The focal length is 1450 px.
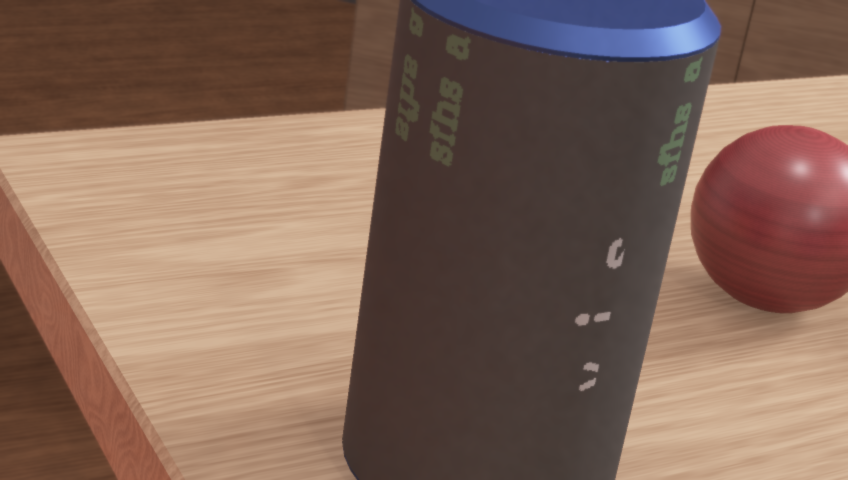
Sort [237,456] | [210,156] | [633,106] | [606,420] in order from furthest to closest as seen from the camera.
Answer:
[210,156] → [237,456] → [606,420] → [633,106]

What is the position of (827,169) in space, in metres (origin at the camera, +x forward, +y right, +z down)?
(0.415, 0.115, -0.020)

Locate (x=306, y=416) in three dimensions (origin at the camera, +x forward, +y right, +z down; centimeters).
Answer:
(36.1, -2.9, 4.4)

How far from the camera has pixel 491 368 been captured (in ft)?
0.987

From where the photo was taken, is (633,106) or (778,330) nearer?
(633,106)

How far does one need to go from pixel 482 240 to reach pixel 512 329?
0.067 ft

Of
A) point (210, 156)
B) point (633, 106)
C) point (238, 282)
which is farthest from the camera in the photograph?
point (210, 156)

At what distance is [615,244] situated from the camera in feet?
0.958

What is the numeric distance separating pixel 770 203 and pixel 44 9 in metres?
2.929

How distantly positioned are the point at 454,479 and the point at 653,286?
0.060m

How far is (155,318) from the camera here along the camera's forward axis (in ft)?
1.291

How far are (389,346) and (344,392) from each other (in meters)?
0.064

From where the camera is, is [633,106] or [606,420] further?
[606,420]

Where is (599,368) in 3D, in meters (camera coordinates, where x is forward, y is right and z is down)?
(0.307, 0.037, 0.027)

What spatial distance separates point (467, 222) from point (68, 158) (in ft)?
0.741

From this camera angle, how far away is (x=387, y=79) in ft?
4.925

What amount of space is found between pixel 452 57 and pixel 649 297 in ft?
0.232

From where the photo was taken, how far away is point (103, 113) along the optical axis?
2690mm

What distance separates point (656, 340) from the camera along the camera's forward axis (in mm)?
420

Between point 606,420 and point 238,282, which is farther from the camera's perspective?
point 238,282

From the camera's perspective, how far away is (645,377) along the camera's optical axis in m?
0.400

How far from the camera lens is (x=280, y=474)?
33.9cm

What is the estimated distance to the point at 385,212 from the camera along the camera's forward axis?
1.006 ft
